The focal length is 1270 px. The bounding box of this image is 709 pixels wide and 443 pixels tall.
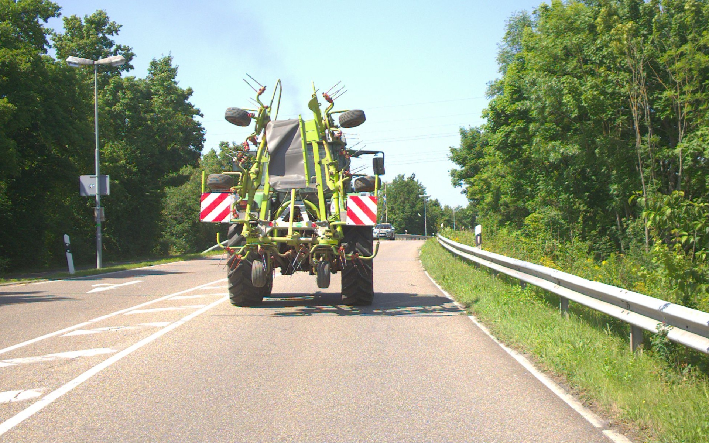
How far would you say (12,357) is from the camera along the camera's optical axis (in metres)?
13.0

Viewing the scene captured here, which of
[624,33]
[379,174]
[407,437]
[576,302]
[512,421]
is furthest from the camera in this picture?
[624,33]

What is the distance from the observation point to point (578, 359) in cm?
1133

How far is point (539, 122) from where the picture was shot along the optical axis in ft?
137

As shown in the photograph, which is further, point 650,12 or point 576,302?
point 650,12

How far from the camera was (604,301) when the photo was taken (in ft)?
43.9

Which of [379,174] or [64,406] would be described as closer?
[64,406]

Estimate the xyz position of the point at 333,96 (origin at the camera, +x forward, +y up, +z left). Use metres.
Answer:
(18.07, 1.70, 0.27)

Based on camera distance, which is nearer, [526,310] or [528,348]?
[528,348]

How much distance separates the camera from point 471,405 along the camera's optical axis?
385 inches

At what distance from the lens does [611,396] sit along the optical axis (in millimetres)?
9717

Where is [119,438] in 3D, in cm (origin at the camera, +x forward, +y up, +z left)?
(839, -146, 154)

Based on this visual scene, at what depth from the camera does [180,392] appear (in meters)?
10.6

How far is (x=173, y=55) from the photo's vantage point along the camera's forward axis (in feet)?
202

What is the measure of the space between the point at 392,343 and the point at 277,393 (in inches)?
167

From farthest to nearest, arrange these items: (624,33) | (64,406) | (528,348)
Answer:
(624,33)
(528,348)
(64,406)

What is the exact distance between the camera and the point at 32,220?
45038mm

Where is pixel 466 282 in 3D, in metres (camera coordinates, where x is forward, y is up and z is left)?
(24.00, -1.23, -2.17)

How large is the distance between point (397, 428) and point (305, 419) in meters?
0.74

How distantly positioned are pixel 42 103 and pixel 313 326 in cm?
2599

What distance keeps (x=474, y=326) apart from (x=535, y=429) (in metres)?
7.86

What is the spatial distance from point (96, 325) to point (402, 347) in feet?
15.8

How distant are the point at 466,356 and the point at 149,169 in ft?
153
